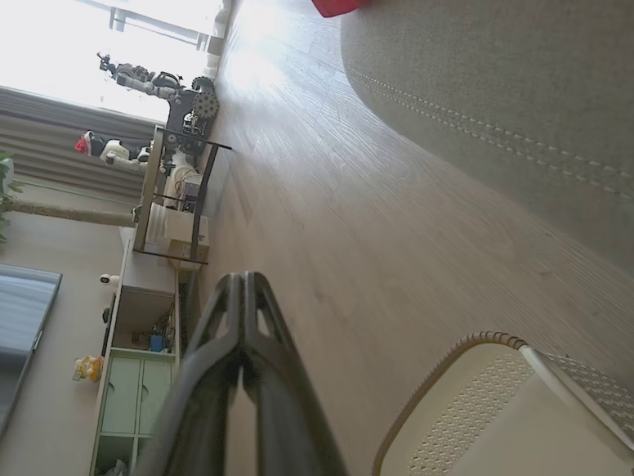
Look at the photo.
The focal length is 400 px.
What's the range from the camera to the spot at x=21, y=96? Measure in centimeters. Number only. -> 316.8
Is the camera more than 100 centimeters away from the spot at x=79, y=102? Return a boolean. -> True
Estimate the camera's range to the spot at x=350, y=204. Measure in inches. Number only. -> 40.4
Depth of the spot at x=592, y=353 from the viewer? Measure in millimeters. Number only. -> 499
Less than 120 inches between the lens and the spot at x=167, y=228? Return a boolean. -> True
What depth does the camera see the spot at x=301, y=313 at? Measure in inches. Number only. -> 46.2
